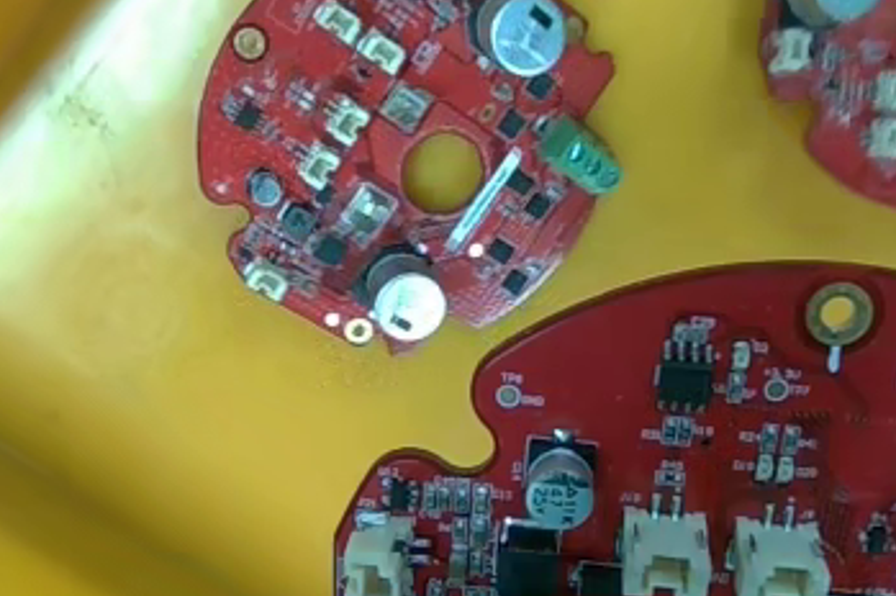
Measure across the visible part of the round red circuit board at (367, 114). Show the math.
Real size ≈ 9.0 cm
Opposite edges: (233, 32), (574, 242)
Size in the image = √((574 - 233)² + (242 - 32)²) = 400 px
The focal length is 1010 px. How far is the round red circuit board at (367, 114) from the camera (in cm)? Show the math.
Distance from the camera = focal length · real size / size in the image = 1010 · 9.0 / 400 = 22.7 cm
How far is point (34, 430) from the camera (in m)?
0.24
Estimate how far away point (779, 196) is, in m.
0.25
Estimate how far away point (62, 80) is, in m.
0.22
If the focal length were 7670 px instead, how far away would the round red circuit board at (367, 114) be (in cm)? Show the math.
Distance from the camera = focal length · real size / size in the image = 7670 · 9.0 / 400 = 172.6 cm
